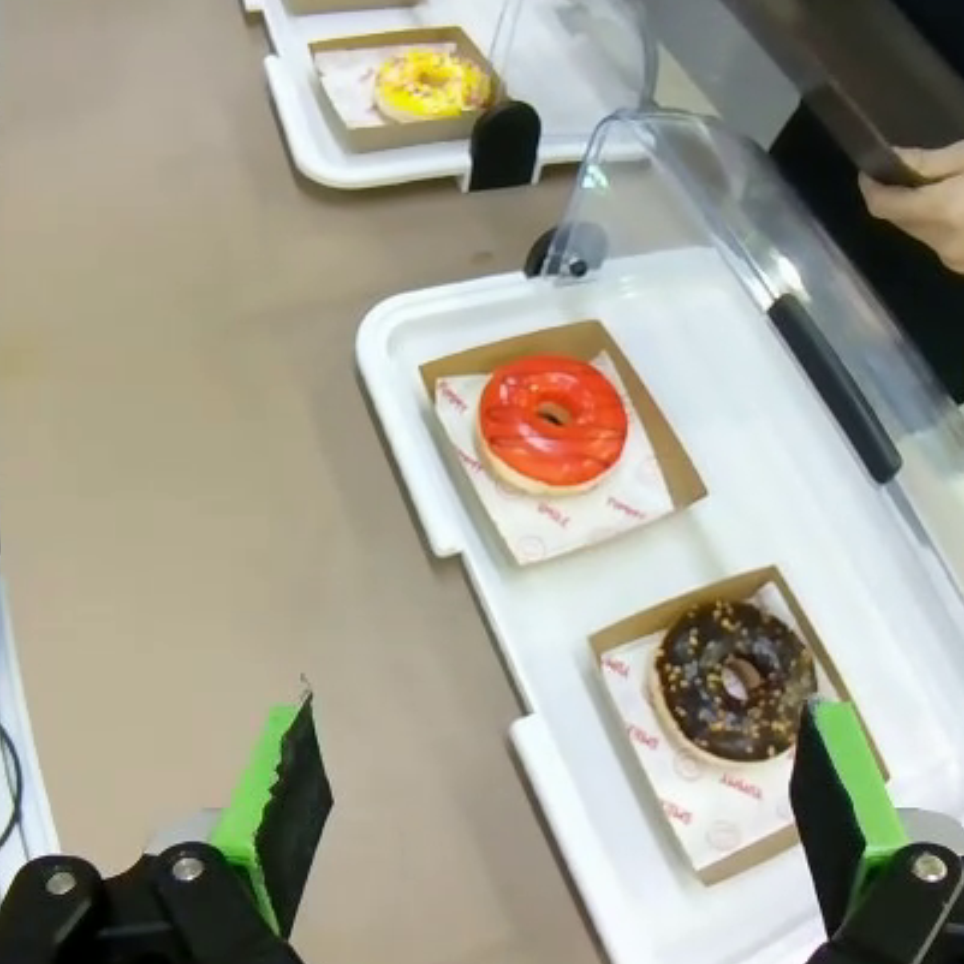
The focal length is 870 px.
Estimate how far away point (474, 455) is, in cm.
50.2
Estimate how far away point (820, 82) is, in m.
0.50
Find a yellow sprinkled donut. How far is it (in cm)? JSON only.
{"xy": [429, 82], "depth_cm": 66.2}
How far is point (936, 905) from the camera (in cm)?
8.2
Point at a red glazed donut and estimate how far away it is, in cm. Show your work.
Pixel: (551, 414)
Edges: (479, 425), (626, 425)
Size in pixels = 626 - 479 = 147 px
Physical size ~ 8.7 cm
Depth = focal length * physical size / size in pixels = 870 * 8.7 / 147 = 51.5 cm
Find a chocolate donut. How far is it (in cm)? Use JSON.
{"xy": [734, 676], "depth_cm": 45.3}
